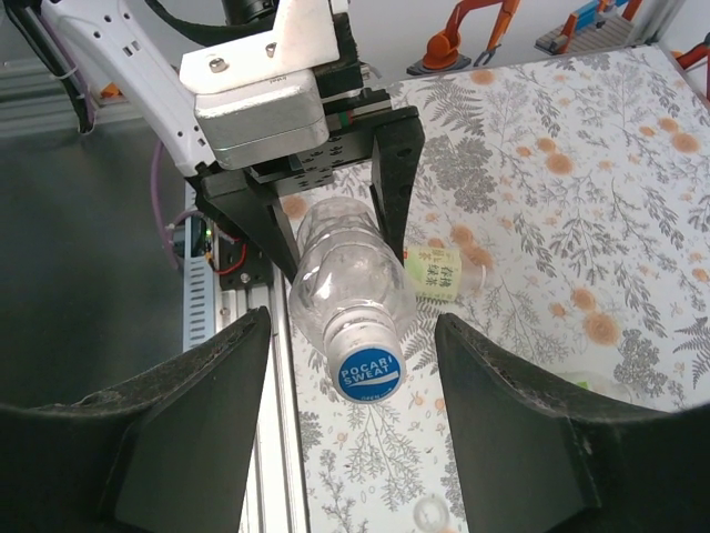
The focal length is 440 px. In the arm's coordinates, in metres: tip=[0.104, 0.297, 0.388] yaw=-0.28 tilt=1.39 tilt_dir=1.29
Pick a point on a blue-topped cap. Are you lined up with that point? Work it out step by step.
Blue-topped cap: pixel (368, 373)
Where the gripper would land if lowered straight down: (353, 340)
Offset right in the picture ≈ 0.006 m
Offset up in the picture ≈ -0.011 m
Picture right, in the arm's axes = (cos(yaw), sin(yaw)) = (cos(-0.28), sin(-0.28)) = (0.961, -0.276)
Picture up, in the arm's axes = (-sin(yaw), cos(yaw)) = (0.276, 0.961)
Move = offset right × picture right + offset up × picture up = 0.006 × (0.961, -0.276) + (-0.011) × (0.276, 0.961) = (0.003, -0.012) m
New position = tip + move = (0.104, 0.297) + (0.003, -0.012) = (0.107, 0.285) m
Length of the move = √(0.003² + (-0.012)²) = 0.012 m
Lined up (within 0.02 m)? 0.012 < 0.02, so yes
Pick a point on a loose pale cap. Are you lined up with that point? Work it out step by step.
Loose pale cap: pixel (430, 513)
Where the gripper would land if lowered straight down: (353, 340)
Offset right in the picture ≈ 0.070 m
Offset up in the picture ≈ -0.059 m
Picture right, in the arm's axes = (cos(yaw), sin(yaw)) = (cos(-0.28), sin(-0.28)) = (0.961, -0.276)
Picture up, in the arm's axes = (-sin(yaw), cos(yaw)) = (0.276, 0.961)
Move = offset right × picture right + offset up × picture up = 0.070 × (0.961, -0.276) + (-0.059) × (0.276, 0.961) = (0.051, -0.076) m
New position = tip + move = (0.104, 0.297) + (0.051, -0.076) = (0.155, 0.221) m
Length of the move = √(0.051² + (-0.076)²) = 0.092 m
Lined up (within 0.02 m)? 0.092 ≥ 0.02, so no
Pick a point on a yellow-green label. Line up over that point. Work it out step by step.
Yellow-green label: pixel (438, 272)
Where the gripper would land if lowered straight down: (353, 340)
Offset right in the picture ≈ 0.092 m
Offset up in the picture ≈ 0.191 m
Picture right, in the arm's axes = (cos(yaw), sin(yaw)) = (cos(-0.28), sin(-0.28)) = (0.961, -0.276)
Picture up, in the arm's axes = (-sin(yaw), cos(yaw)) = (0.276, 0.961)
Move = offset right × picture right + offset up × picture up = 0.092 × (0.961, -0.276) + 0.191 × (0.276, 0.961) = (0.141, 0.158) m
New position = tip + move = (0.104, 0.297) + (0.141, 0.158) = (0.245, 0.455) m
Length of the move = √(0.141² + 0.158²) = 0.212 m
Lined up before the move (within 0.02 m)? 0.212 ≥ 0.02, so no
